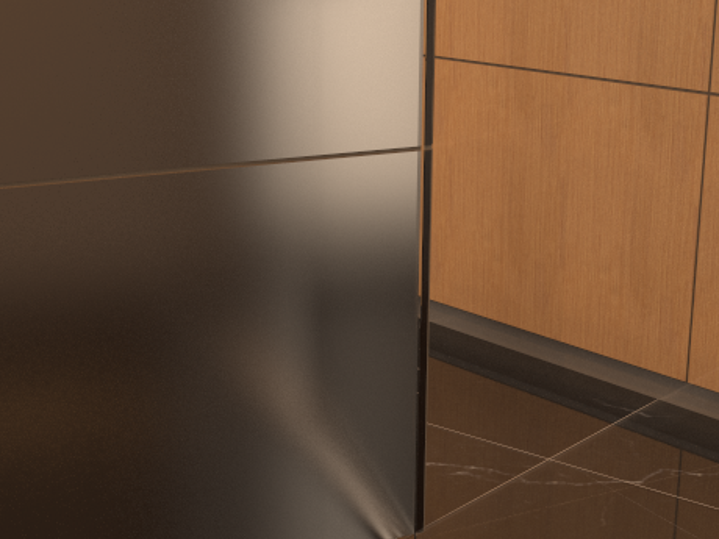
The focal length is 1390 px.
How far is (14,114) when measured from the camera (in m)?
2.47

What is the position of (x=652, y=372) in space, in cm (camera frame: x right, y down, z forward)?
(53, 19, 249)

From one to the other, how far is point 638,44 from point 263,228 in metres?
0.82

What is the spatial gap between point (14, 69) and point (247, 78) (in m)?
0.45

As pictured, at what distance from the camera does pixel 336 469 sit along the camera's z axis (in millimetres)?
2973

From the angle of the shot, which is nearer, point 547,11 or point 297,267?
point 547,11

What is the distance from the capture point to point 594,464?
2.64m

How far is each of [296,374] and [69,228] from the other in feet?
1.91

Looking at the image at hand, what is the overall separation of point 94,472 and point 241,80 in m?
0.81

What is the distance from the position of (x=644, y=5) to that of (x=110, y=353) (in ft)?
3.86

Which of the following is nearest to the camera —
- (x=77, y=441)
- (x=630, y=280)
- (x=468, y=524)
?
(x=630, y=280)

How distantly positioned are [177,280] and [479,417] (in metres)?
0.69

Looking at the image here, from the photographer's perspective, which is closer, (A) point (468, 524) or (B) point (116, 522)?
(B) point (116, 522)

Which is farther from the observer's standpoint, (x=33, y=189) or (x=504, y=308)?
(x=504, y=308)

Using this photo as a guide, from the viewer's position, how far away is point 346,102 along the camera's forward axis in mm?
2779

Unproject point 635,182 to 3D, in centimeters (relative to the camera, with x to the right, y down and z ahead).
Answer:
(49, -15, 245)

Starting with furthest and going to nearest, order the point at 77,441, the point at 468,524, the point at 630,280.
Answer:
the point at 468,524 → the point at 77,441 → the point at 630,280

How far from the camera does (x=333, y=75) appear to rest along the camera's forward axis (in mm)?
2752

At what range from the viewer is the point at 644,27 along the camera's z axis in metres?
2.38

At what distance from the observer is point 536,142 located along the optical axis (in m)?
2.62

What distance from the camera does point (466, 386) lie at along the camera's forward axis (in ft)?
9.48

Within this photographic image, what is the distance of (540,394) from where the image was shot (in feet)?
8.94

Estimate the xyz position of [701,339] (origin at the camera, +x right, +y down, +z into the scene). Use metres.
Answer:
(0.59, 0.12, 2.39)
